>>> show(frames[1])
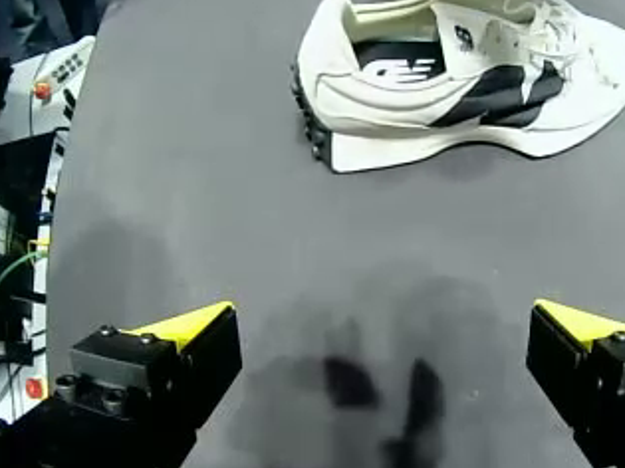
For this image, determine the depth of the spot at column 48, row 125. Its depth is about 65.7 cm.
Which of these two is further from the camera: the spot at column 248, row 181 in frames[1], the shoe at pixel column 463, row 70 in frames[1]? It's the spot at column 248, row 181 in frames[1].
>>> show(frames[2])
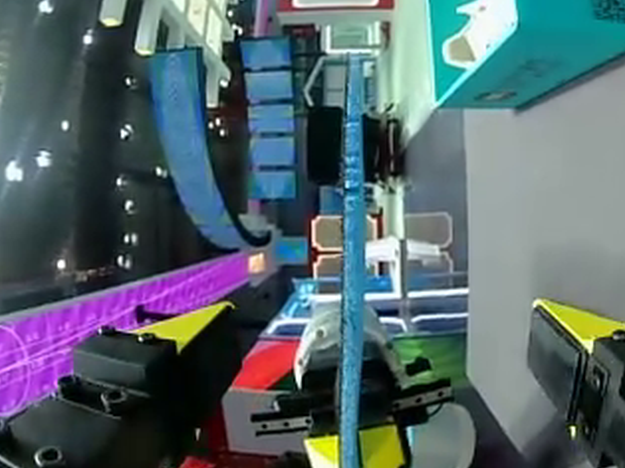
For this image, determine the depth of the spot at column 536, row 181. Close to 55.4 cm.
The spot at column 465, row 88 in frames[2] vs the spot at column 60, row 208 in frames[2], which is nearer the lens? The spot at column 465, row 88 in frames[2] is in front.
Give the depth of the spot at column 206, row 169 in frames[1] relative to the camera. About 32.4 cm.
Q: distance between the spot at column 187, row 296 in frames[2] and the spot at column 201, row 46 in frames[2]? roughly 500.6 cm
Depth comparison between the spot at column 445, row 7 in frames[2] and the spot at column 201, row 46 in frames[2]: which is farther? I think the spot at column 201, row 46 in frames[2].
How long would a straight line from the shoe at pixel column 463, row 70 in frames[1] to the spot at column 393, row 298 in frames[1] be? The distance is about 15.3 cm.
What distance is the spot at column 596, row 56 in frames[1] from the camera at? It's 23.8 cm away.
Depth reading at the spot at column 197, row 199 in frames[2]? 803.5 cm, roughly.
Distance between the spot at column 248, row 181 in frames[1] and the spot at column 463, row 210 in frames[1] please I'd say 15.9 cm.
